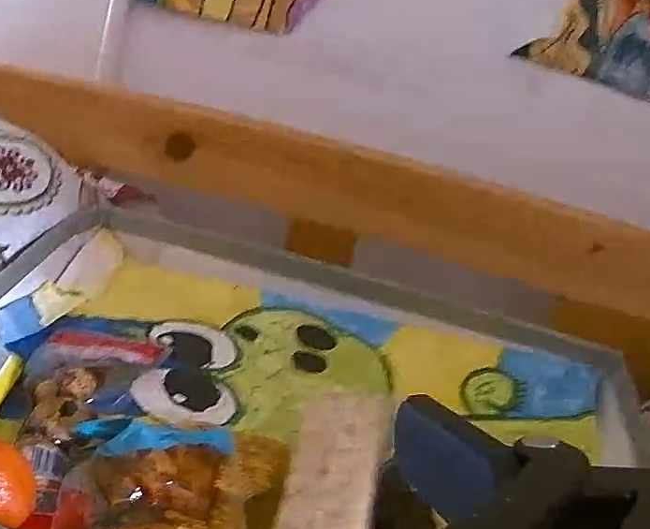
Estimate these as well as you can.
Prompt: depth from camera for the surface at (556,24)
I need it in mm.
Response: 470mm

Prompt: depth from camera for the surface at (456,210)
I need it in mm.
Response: 443mm

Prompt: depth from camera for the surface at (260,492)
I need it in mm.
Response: 282mm

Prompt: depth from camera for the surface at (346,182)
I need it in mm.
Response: 449mm

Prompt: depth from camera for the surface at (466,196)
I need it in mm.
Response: 440mm

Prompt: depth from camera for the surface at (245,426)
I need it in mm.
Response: 335mm

